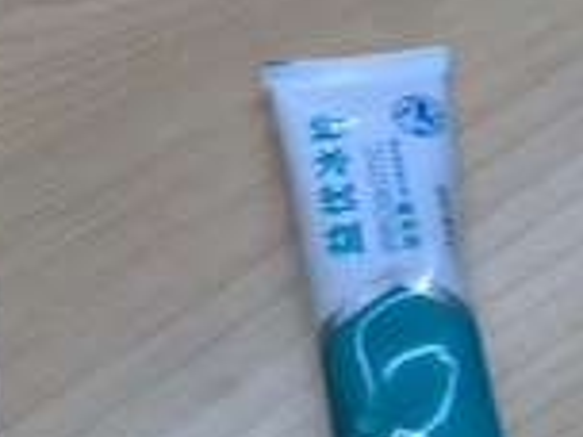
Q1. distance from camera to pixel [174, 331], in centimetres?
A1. Roughly 19.3 centimetres

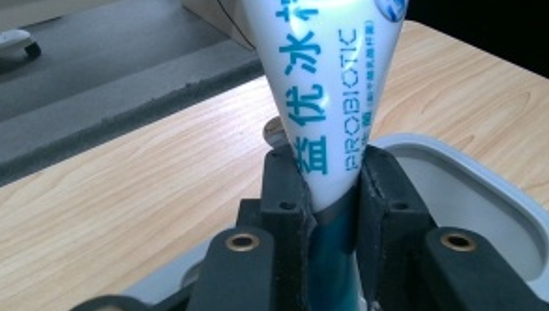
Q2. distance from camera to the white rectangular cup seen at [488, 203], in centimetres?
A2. Roughly 14.8 centimetres

